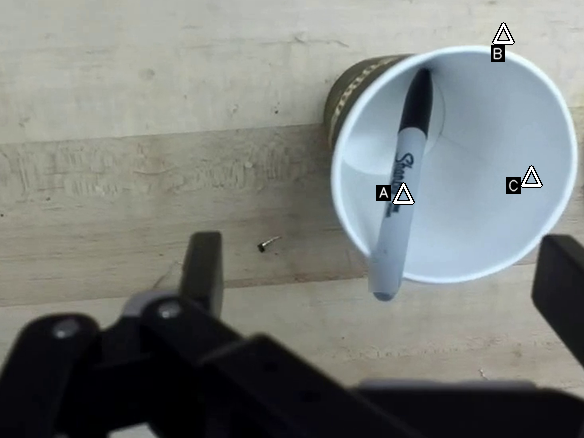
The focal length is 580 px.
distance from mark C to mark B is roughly 0.108 meters
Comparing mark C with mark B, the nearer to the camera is mark C.
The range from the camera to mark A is 0.227 meters.
